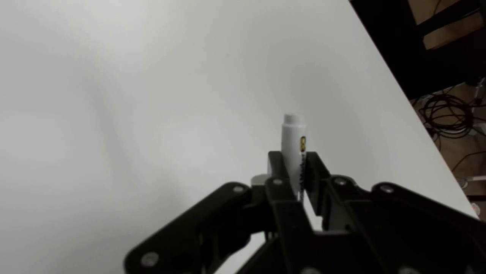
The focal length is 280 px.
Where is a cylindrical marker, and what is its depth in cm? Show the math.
Location: (294, 126)
Endpoints: (283, 157), (305, 158)
Apparent span = sqrt((305 - 283)**2 + (158 - 157)**2) = 22 px
Physical span ~ 1.3 cm
Depth = focal length * physical span / apparent span = 280 * 1.3 / 22 = 16.5 cm
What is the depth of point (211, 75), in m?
0.344
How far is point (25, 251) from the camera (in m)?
0.242
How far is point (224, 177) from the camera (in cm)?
32.5
